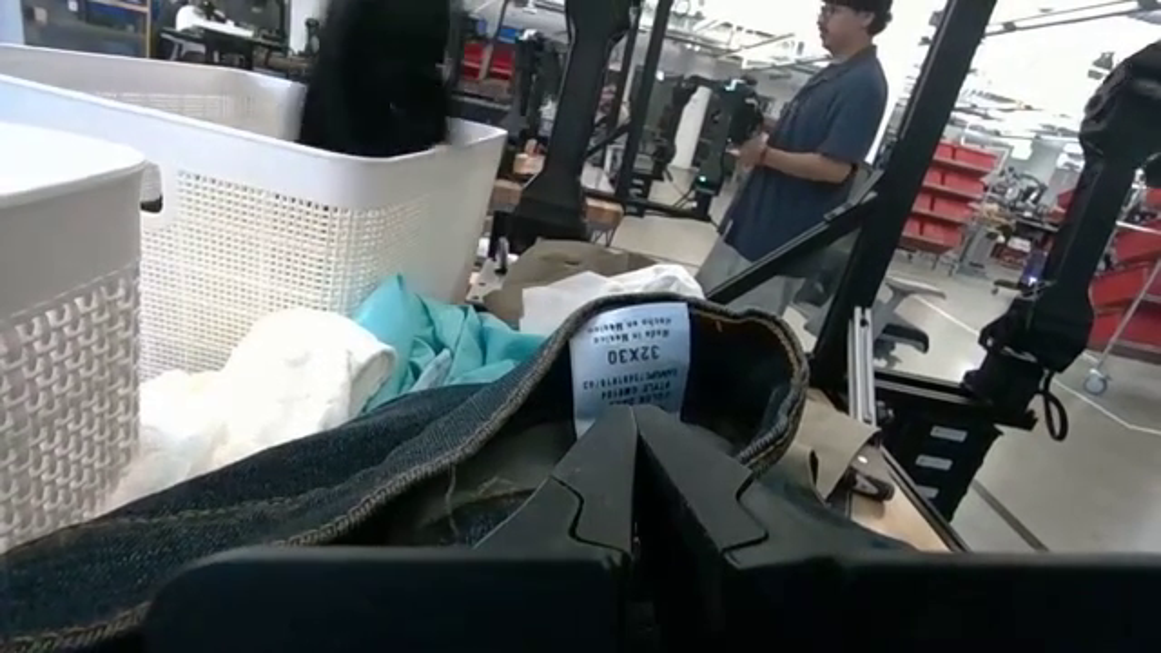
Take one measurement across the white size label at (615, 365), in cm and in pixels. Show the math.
Real size ≈ 3.2 cm
Endpoints: (571, 371), (690, 356)
Size in the image = √((690 - 571)² + (371 - 356)²) = 120 px
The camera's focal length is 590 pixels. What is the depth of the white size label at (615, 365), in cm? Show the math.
Distance from the camera = focal length × real size / size in the image = 590 × 3.2 / 120 = 15.7 cm
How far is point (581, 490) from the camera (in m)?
0.07
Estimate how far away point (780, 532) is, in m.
0.06
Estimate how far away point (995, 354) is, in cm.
76.6
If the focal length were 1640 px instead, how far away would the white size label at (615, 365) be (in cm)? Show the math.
Distance from the camera = focal length × real size / size in the image = 1640 × 3.2 / 120 = 43.7 cm
